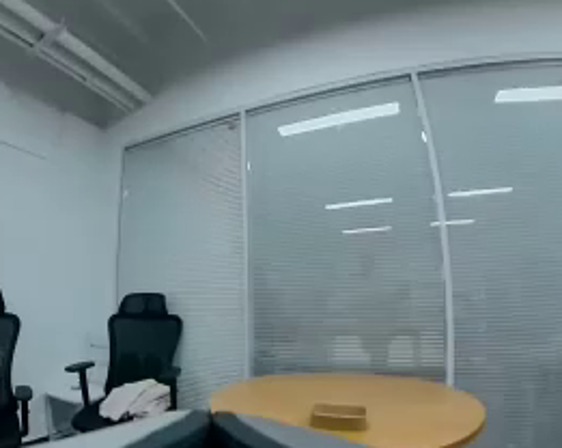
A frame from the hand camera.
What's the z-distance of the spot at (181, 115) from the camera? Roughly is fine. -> roughly 2.4 m
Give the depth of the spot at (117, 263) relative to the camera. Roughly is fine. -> roughly 2.3 m
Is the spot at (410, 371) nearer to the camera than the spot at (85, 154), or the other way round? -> the spot at (410, 371)
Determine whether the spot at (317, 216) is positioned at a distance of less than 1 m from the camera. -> no
